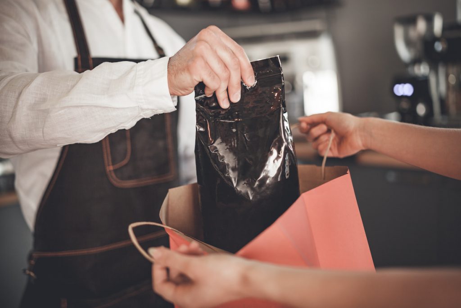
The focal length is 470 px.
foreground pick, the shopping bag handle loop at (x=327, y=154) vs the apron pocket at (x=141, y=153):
shopping bag handle loop
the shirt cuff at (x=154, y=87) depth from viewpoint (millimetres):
594
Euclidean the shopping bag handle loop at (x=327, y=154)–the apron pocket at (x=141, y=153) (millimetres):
364
